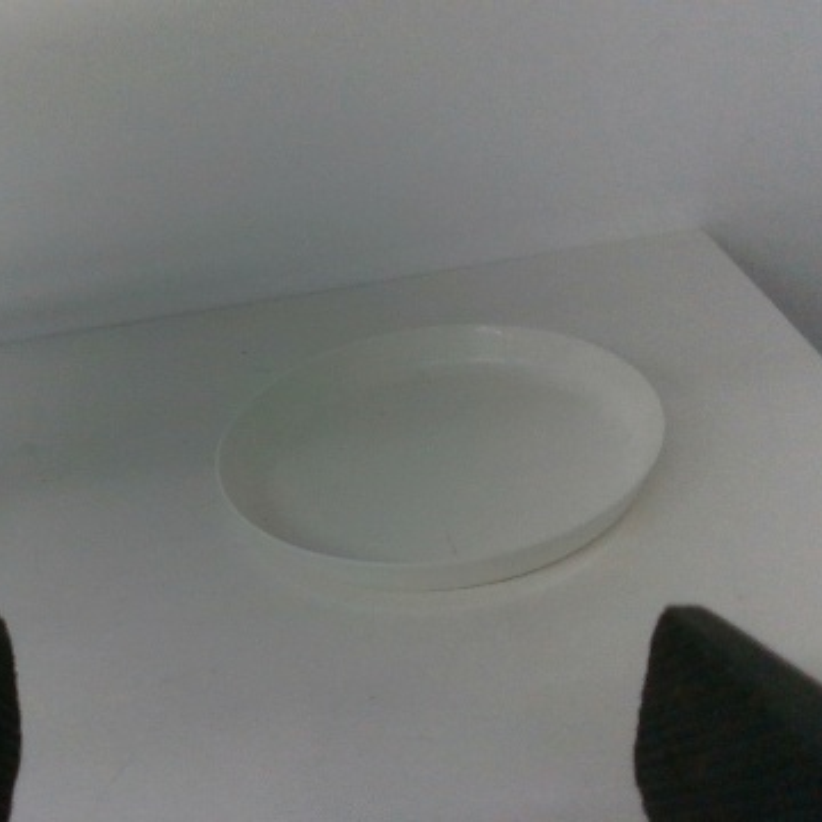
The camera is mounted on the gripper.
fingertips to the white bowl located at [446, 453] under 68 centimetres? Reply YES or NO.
YES.
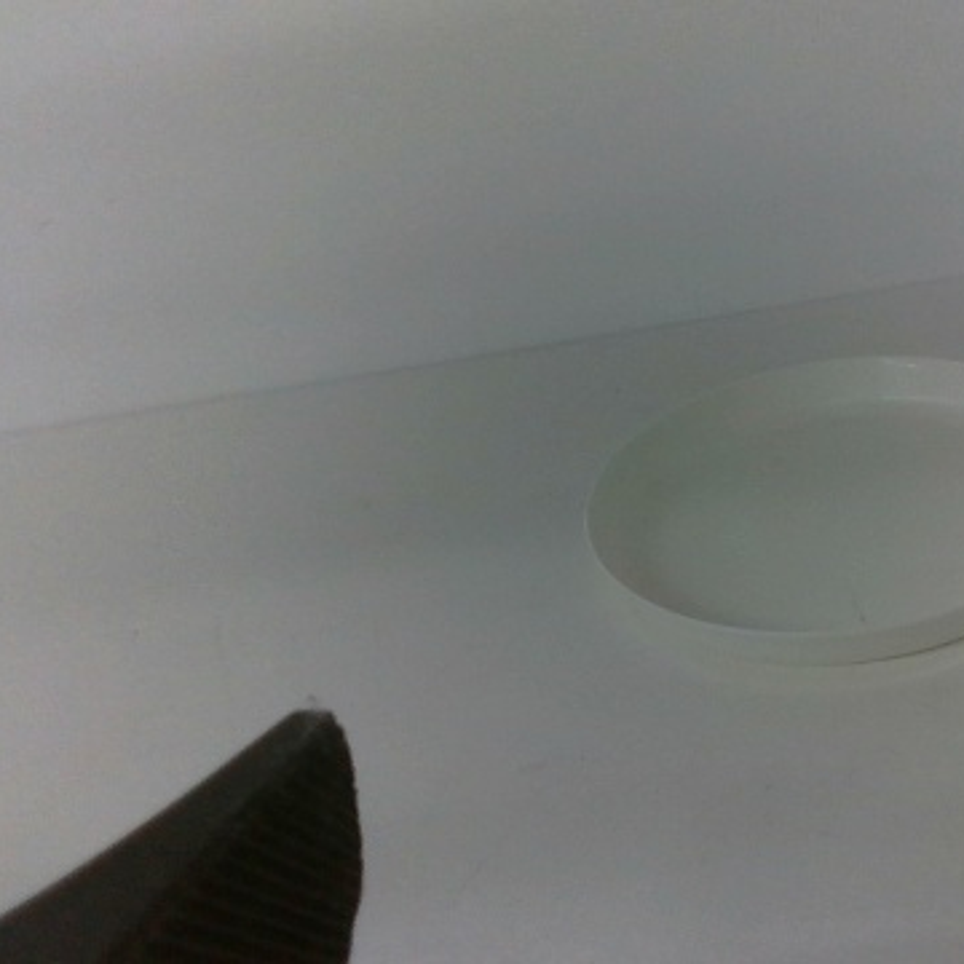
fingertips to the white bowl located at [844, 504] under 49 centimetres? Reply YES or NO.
YES.
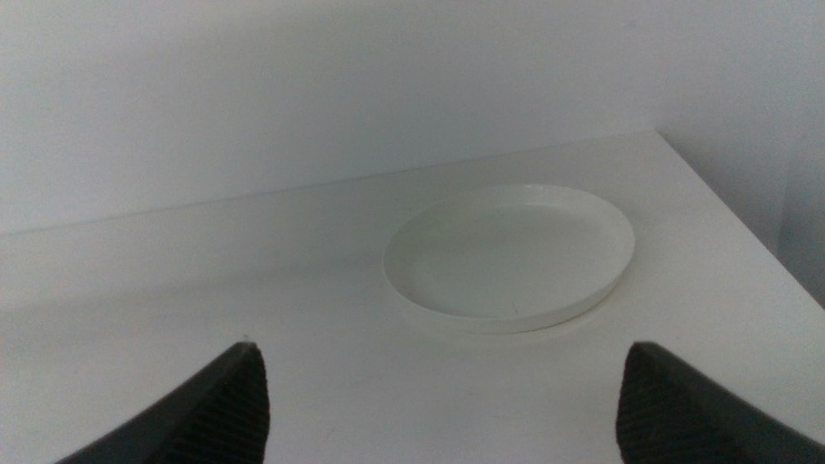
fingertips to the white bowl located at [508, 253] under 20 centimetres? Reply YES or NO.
NO.
